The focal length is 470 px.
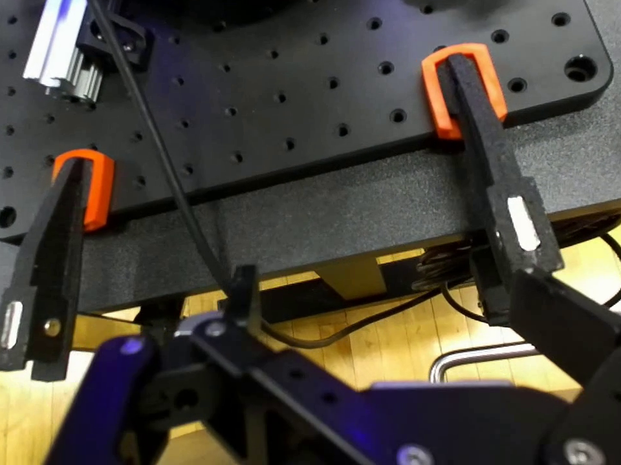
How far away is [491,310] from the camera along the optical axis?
22.6 centimetres

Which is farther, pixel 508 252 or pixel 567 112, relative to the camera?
pixel 567 112

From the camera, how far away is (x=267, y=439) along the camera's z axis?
0.094m

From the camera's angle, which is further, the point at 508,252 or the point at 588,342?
the point at 508,252

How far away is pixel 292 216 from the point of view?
8.77 inches

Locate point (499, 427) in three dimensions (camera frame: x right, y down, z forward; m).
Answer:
(0.033, 0.034, 0.084)

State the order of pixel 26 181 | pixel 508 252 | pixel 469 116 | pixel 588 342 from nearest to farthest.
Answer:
pixel 588 342 → pixel 508 252 → pixel 469 116 → pixel 26 181

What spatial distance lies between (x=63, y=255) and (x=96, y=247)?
3.2 centimetres

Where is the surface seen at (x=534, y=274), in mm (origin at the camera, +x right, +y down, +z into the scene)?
(68, 13, 145)

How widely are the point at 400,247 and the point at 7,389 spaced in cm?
122.2

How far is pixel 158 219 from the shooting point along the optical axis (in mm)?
237

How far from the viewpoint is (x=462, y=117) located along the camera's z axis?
19.2cm

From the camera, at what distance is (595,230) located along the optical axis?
0.959ft

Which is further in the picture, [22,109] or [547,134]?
[22,109]

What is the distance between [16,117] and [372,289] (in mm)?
654

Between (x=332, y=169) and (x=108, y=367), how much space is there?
0.147m

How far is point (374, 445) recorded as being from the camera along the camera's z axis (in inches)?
2.85

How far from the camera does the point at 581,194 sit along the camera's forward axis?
0.200 m

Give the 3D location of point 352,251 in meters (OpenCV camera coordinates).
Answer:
(0.019, 0.009, 0.213)

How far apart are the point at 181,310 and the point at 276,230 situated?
0.393 ft

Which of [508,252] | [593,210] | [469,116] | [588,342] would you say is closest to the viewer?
[588,342]

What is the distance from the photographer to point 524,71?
0.205 metres

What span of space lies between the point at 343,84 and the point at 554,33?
9.2 cm
